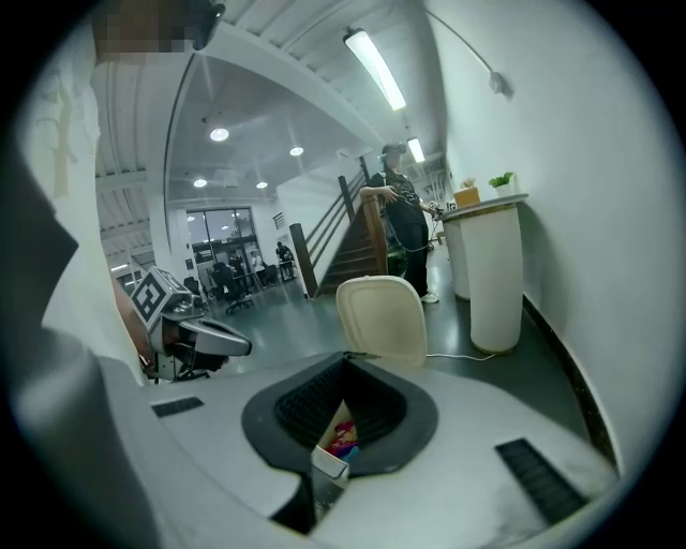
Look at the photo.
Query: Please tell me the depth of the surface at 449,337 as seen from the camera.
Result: Around 91.1 centimetres.
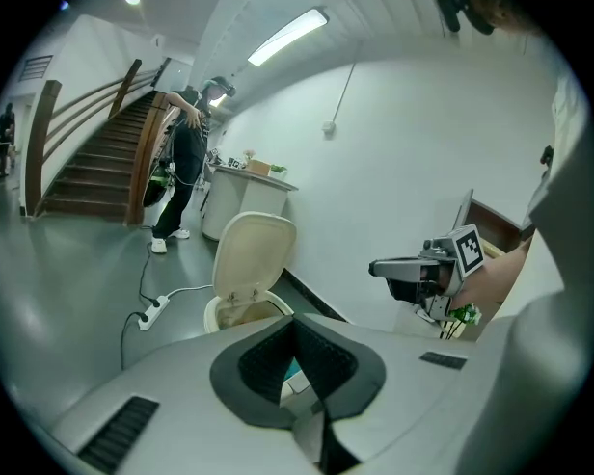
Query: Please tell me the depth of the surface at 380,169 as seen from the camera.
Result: Around 80.9 centimetres.
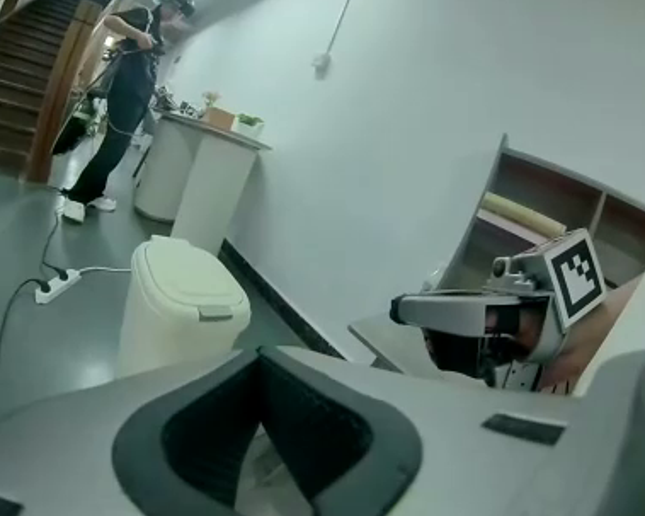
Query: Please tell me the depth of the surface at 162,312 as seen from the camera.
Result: Around 38.0 centimetres.
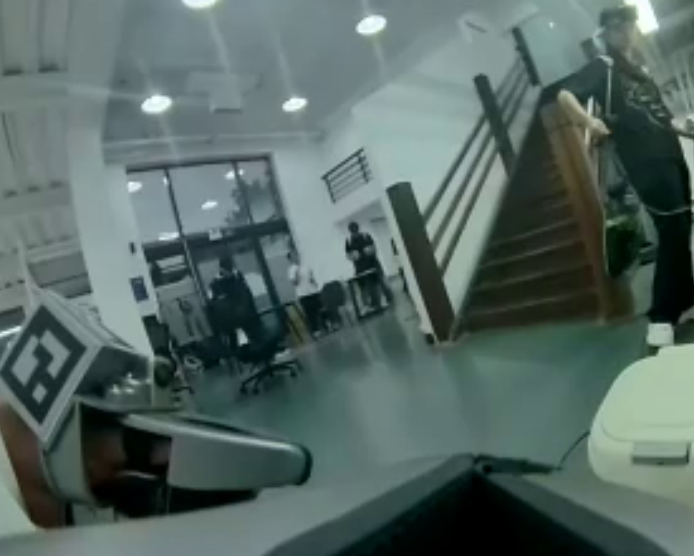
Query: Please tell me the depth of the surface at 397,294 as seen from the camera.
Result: Around 641.6 centimetres.
